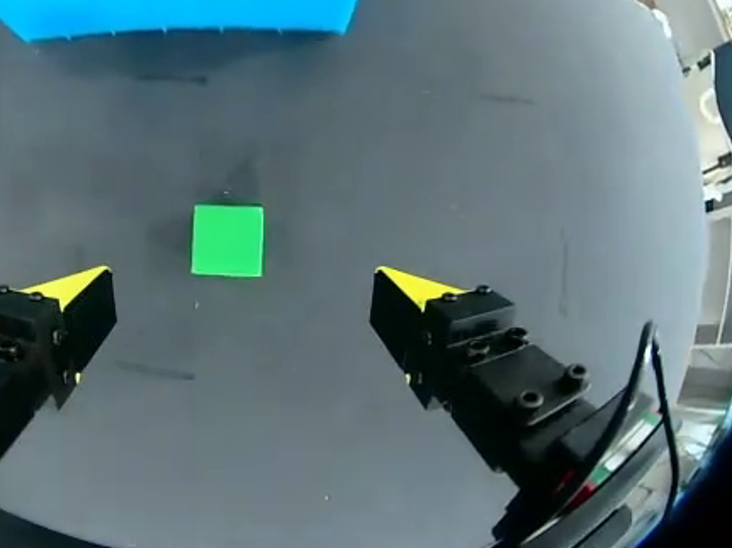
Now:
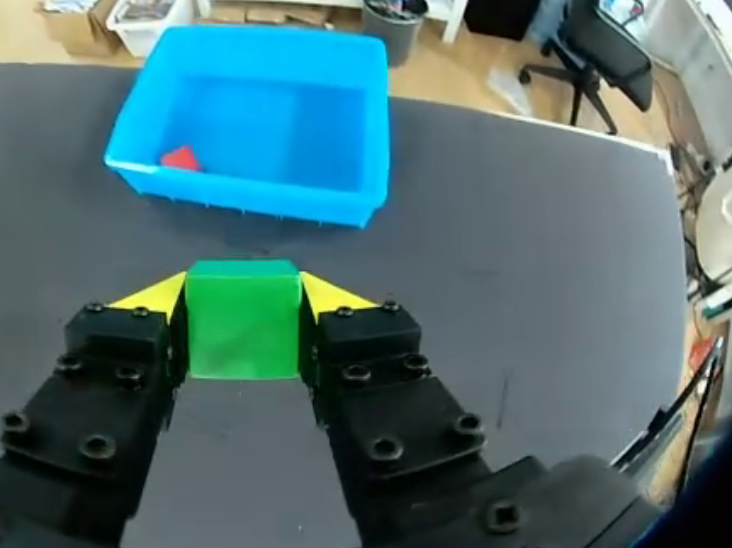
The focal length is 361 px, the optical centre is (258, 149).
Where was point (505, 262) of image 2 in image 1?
[534, 85]
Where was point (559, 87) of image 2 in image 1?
out of view
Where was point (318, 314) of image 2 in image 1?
on the gripper
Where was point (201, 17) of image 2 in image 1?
out of view
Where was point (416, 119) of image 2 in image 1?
out of view
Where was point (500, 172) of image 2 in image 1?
out of view
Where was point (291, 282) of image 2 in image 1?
moved
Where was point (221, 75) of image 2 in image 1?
out of view
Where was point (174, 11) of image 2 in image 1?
out of view
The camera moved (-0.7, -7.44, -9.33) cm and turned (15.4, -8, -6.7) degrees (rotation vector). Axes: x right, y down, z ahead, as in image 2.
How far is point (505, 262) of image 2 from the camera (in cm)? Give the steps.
Same point in image 1: (534, 85)
Lens distortion: too large to triangulate
Depth ≈ 25.9 cm
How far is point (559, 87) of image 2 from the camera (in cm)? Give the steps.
Same point in image 1: out of view, so can't triangulate
Depth ≈ 119.7 cm
